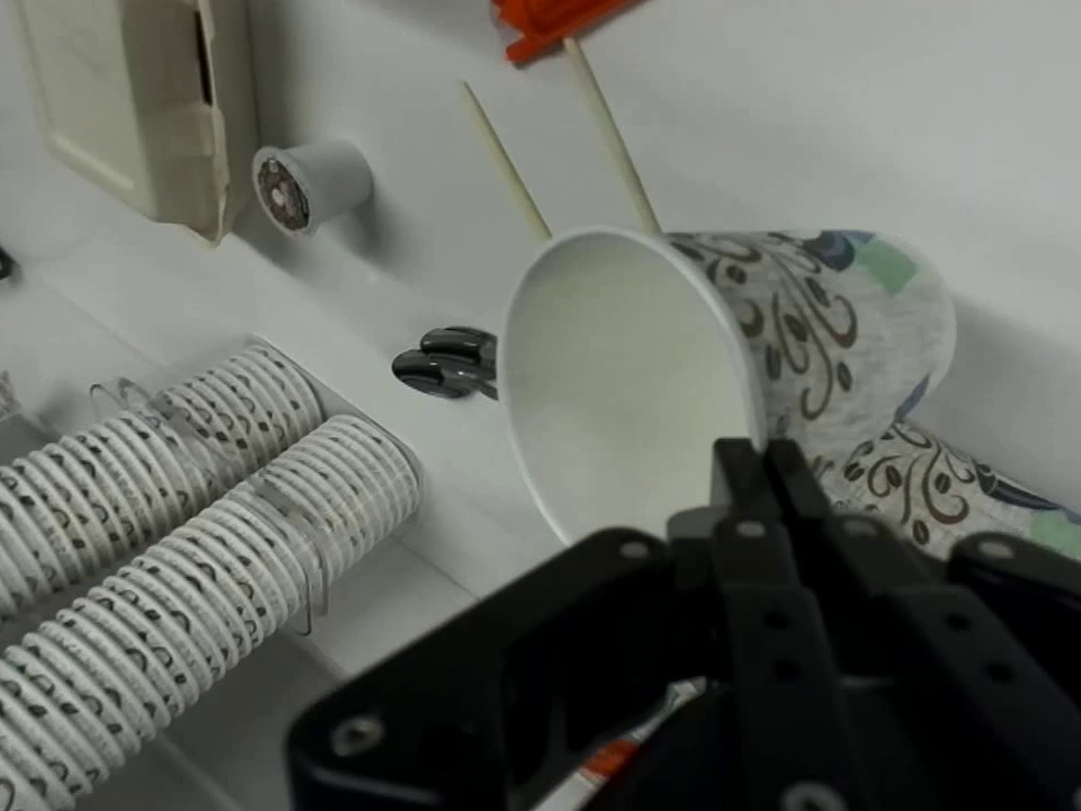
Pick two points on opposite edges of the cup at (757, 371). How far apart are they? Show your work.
True size ≈ 13.6 cm
Edge pixels: (502, 391), (950, 357)
Size in the image = √((950 - 502)² + (391 - 357)²) = 449 px
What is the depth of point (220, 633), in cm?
48.0
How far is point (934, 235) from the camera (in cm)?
29.9
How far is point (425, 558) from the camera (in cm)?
64.9
